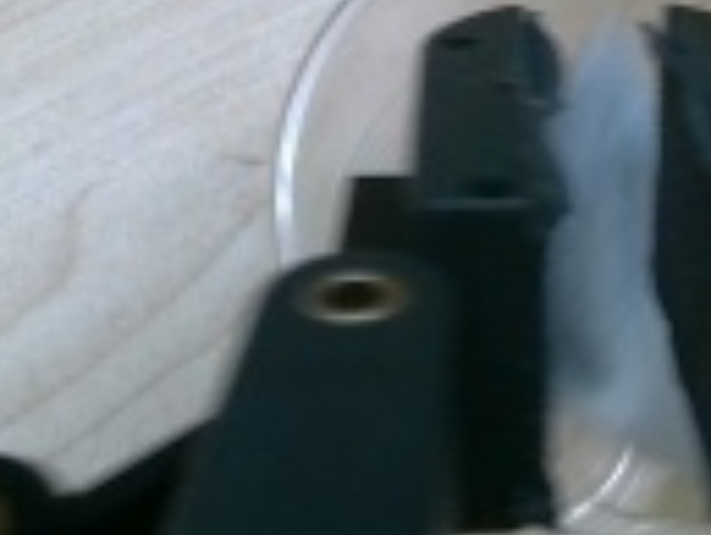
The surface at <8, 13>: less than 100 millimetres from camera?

No

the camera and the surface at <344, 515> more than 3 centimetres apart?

Yes

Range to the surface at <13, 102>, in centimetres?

21.9 centimetres

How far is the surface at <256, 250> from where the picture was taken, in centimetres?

21.0 centimetres

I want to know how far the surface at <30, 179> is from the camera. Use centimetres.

21.5 centimetres

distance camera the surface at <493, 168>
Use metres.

0.086 metres

